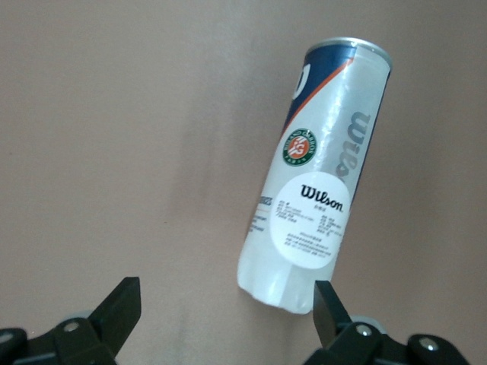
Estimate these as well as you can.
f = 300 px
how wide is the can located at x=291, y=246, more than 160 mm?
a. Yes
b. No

b. No

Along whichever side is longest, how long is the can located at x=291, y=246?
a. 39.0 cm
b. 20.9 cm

b. 20.9 cm

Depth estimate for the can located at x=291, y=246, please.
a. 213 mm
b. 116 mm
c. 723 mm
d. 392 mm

a. 213 mm

